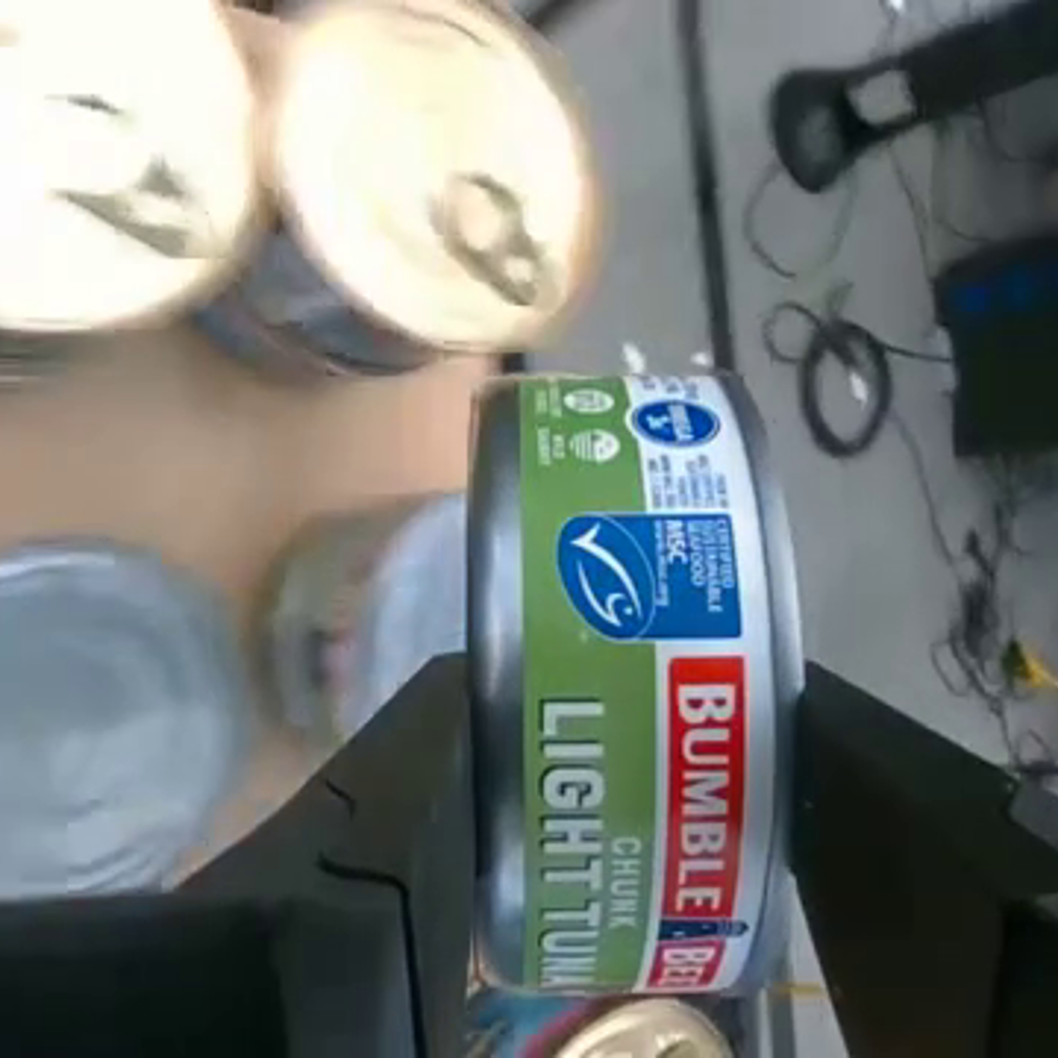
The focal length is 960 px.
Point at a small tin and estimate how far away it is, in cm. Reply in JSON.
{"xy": [633, 598], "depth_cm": 9.7}
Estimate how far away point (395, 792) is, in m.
0.071
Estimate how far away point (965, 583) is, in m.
2.234
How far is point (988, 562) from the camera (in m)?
2.303
